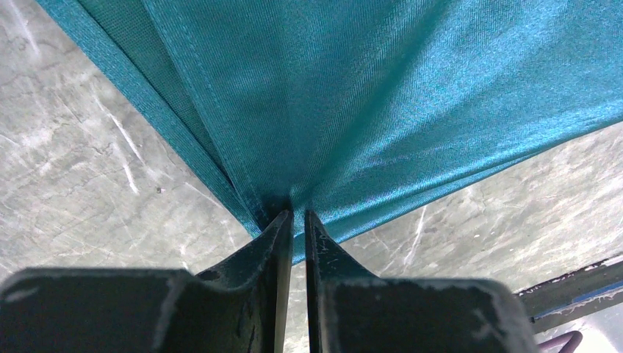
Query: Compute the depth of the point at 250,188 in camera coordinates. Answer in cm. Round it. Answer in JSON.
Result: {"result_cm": 13}
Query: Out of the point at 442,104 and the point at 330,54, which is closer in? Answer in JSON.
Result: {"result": "point at 330,54"}
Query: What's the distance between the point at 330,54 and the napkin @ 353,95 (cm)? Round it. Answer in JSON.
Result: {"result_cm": 2}
